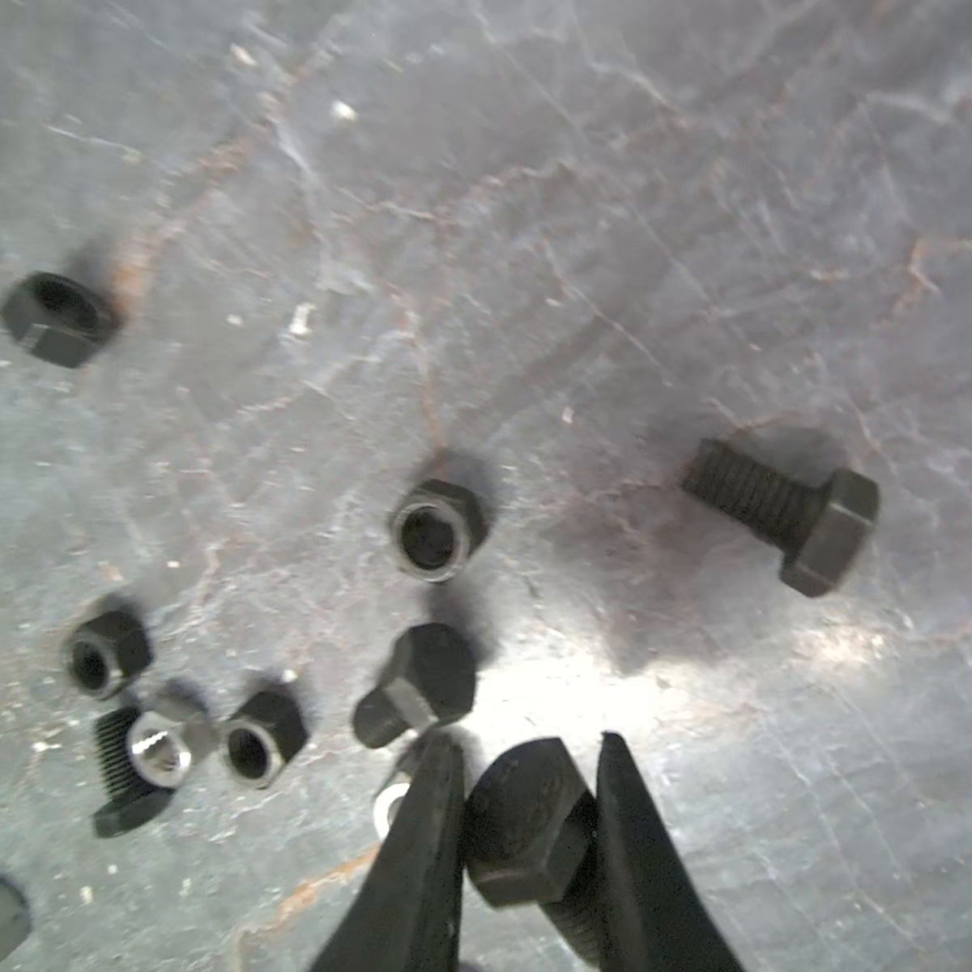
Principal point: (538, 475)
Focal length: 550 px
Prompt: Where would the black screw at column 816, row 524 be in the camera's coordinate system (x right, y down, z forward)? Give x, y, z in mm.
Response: [52, 10, 99]

